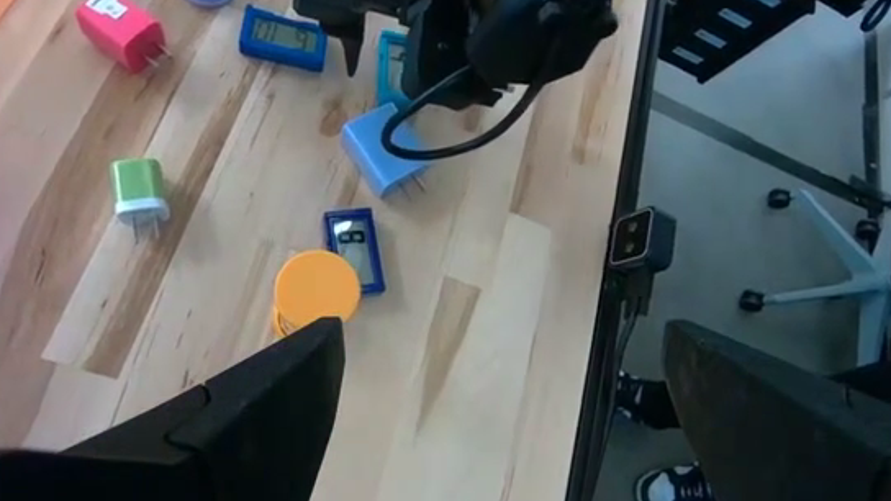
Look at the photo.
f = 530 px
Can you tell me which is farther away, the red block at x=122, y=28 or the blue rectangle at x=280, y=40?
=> Looks like the blue rectangle.
